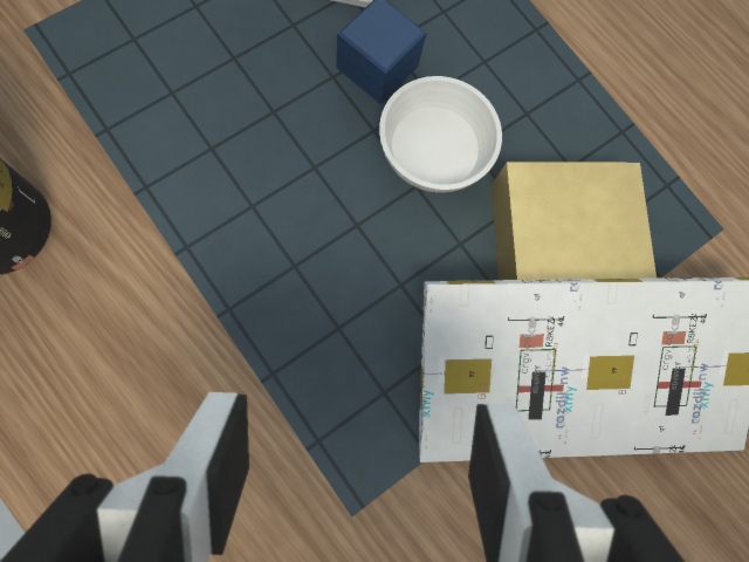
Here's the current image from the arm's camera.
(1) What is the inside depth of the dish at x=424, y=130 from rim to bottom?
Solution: About 1.7 cm
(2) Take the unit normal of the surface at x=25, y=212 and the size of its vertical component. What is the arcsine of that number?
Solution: About 0 deg
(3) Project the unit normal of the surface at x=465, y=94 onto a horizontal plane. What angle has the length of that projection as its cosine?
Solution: About 15 deg
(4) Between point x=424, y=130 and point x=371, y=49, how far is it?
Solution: About 5.2 cm
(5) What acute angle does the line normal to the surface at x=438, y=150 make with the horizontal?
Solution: About 90 deg
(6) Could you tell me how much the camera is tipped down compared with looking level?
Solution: About 76 deg
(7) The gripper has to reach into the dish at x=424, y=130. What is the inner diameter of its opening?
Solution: About 6.0 cm
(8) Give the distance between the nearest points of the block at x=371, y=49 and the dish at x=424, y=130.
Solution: About 0.7 cm
